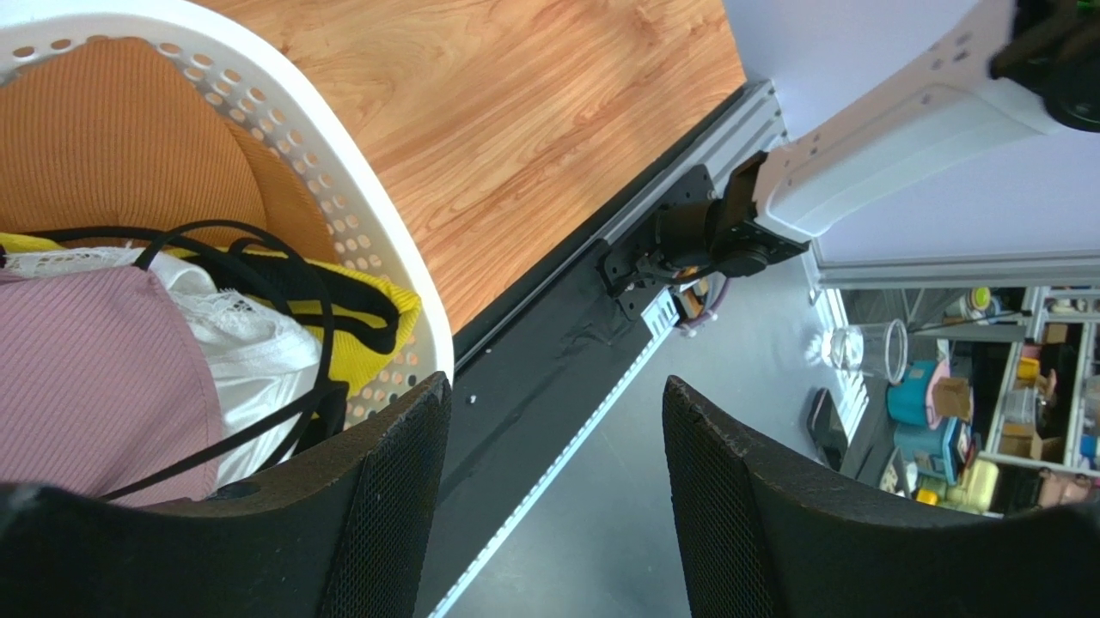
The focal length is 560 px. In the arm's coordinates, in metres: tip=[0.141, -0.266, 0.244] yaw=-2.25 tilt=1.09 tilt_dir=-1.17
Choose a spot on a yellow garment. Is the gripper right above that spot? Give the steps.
Yellow garment: pixel (357, 361)
Spot straight below the gripper: (341, 357)
Offset right in the picture ≈ 0.008 m
Offset up in the picture ≈ -0.002 m
Picture right, in the arm's axes = (cos(yaw), sin(yaw)) = (cos(-2.25), sin(-2.25)) = (-0.628, -0.778)
Picture up, in the arm's axes = (-sin(yaw), cos(yaw)) = (0.778, -0.628)
Move = offset right × picture right + offset up × picture up = 0.008 × (-0.628, -0.778) + (-0.002) × (0.778, -0.628) = (-0.007, -0.005) m
Target = tip + move = (0.141, -0.266) + (-0.007, -0.005) = (0.134, -0.271) m
Length of the move = √((-0.007)² + (-0.005)²) = 0.009 m
Lined up (within 0.02 m)? 0.009 < 0.02, so yes
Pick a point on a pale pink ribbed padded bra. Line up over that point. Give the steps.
Pale pink ribbed padded bra: pixel (108, 396)
Spot straight below the gripper: (341, 357)
Offset right in the picture ≈ -0.088 m
Offset up in the picture ≈ -0.008 m
Picture right, in the arm's axes = (cos(yaw), sin(yaw)) = (cos(-2.25), sin(-2.25)) = (-0.628, -0.778)
Picture up, in the arm's axes = (-sin(yaw), cos(yaw)) = (0.778, -0.628)
Move = offset right × picture right + offset up × picture up = -0.088 × (-0.628, -0.778) + (-0.008) × (0.778, -0.628) = (0.049, 0.073) m
Target = tip + move = (0.141, -0.266) + (0.049, 0.073) = (0.190, -0.193) m
Length of the move = √(0.049² + 0.073²) = 0.088 m
Lined up to begin with (within 0.02 m)? 0.088 ≥ 0.02, so no
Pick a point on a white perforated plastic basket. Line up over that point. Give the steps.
White perforated plastic basket: pixel (250, 82)
Spot straight below the gripper: (341, 357)
Offset right in the picture ≈ -0.039 m
Offset up in the picture ≈ 0.124 m
Picture right, in the arm's axes = (cos(yaw), sin(yaw)) = (cos(-2.25), sin(-2.25)) = (-0.628, -0.778)
Picture up, in the arm's axes = (-sin(yaw), cos(yaw)) = (0.778, -0.628)
Move = offset right × picture right + offset up × picture up = -0.039 × (-0.628, -0.778) + 0.124 × (0.778, -0.628) = (0.121, -0.048) m
Target = tip + move = (0.141, -0.266) + (0.121, -0.048) = (0.262, -0.314) m
Length of the move = √(0.121² + (-0.048)²) = 0.130 m
Lined up to begin with (within 0.02 m)? 0.130 ≥ 0.02, so no
